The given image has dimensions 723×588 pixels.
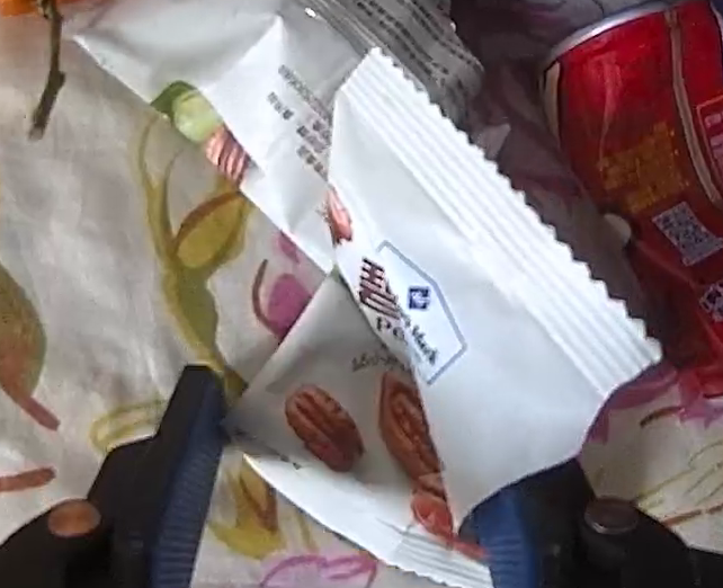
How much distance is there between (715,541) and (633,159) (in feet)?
0.294

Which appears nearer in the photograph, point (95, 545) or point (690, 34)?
point (95, 545)

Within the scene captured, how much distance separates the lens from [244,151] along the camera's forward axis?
0.439ft

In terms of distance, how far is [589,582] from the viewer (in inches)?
2.98

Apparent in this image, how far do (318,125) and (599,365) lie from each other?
0.071m

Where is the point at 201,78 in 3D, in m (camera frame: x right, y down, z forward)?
(-0.032, -0.043, 0.131)

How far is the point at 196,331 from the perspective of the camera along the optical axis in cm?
13.1

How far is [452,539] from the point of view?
127 millimetres

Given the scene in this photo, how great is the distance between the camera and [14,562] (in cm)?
6.9

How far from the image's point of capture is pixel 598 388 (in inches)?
3.34

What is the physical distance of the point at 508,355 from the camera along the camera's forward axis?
3.58 inches

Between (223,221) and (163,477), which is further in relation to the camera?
(223,221)

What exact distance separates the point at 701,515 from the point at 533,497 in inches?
3.13

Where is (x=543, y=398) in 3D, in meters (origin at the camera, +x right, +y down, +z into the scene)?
(0.024, 0.014, 0.089)

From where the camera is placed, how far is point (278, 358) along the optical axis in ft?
0.425

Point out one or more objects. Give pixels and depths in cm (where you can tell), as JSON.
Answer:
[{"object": "crushed red can", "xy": [706, 193], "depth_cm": 13.2}, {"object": "white pecan snack wrapper", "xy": [481, 294]}]

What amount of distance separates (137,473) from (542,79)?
0.109 meters
